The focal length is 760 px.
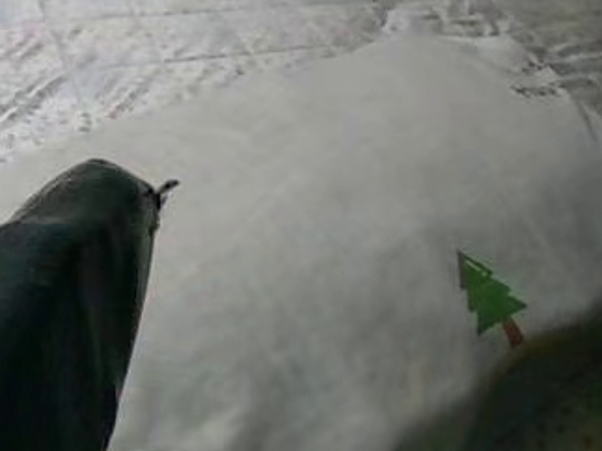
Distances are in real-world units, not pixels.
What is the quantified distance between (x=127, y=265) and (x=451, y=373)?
32.6 cm

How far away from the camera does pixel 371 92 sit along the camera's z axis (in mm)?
528

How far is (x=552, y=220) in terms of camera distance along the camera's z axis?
471mm

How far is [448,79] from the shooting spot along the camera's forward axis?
0.56 m

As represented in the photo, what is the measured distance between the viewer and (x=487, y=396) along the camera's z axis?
408 millimetres

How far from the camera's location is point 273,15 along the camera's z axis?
0.90 meters

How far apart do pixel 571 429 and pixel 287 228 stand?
0.27 metres

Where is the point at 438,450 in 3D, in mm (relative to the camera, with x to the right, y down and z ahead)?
(69, 112, 388)

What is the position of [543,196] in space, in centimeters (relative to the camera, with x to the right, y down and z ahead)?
(15.4, -1.9, 47.8)

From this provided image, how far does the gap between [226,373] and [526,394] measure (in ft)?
0.64

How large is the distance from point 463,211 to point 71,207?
1.254 ft

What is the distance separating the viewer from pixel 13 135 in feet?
2.27

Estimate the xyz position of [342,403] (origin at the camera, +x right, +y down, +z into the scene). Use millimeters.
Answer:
(20, 83, 368)

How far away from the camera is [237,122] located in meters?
0.49

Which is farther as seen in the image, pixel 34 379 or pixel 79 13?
pixel 79 13

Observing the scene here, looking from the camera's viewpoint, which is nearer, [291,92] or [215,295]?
[215,295]

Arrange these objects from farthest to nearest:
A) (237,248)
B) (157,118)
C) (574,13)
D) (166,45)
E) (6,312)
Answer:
1. (574,13)
2. (166,45)
3. (157,118)
4. (237,248)
5. (6,312)

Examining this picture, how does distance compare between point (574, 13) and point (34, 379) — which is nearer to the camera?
point (34, 379)

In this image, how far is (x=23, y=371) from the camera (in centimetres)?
6.5

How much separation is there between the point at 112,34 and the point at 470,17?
448 mm

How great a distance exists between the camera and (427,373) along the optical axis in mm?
388

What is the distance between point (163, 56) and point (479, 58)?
0.35 metres

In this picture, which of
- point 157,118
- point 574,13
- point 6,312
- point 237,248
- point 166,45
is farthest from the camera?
point 574,13
